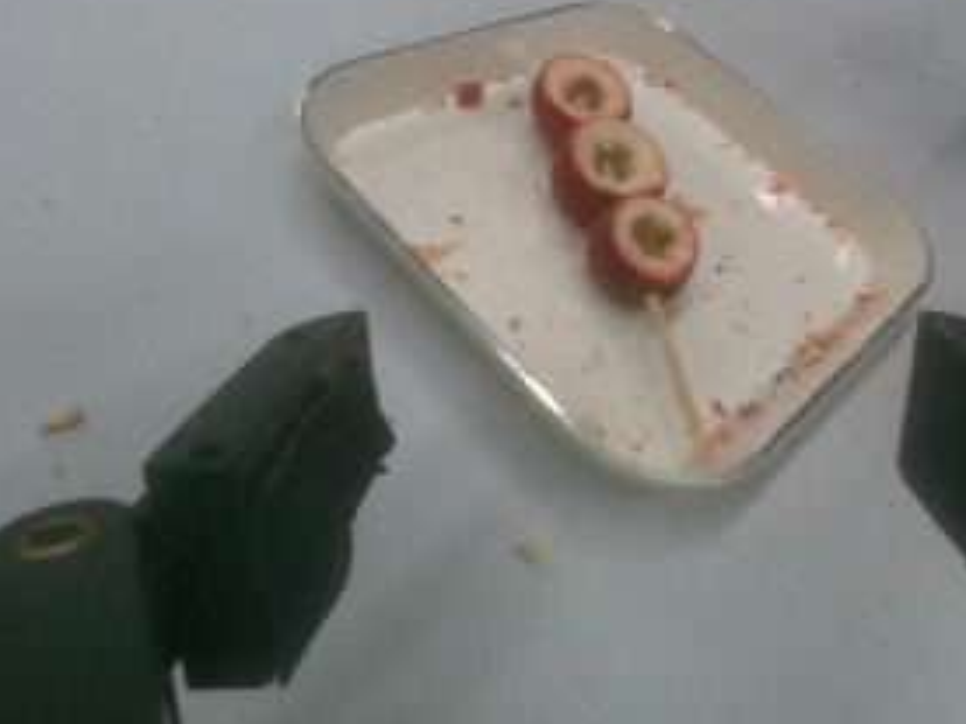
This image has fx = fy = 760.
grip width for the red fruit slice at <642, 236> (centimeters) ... 3
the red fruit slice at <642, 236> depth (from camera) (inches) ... 8
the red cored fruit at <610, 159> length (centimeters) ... 3
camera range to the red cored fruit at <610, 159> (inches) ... 8
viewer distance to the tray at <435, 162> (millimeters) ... 215
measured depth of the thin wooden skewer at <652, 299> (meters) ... 0.19
